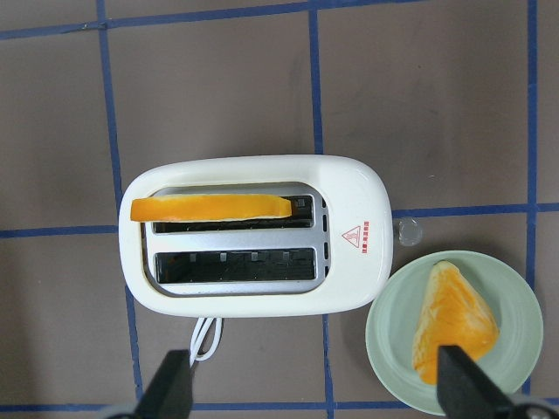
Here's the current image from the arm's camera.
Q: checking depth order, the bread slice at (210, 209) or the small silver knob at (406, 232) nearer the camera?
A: bread slice
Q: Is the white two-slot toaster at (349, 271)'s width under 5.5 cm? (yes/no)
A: No.
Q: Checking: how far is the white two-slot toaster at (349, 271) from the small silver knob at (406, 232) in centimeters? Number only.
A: 6.1
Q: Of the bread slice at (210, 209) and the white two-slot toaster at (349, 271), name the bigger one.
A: white two-slot toaster
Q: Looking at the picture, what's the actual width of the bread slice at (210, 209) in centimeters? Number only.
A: 1.4
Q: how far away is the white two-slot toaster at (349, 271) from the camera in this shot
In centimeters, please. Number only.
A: 31.6
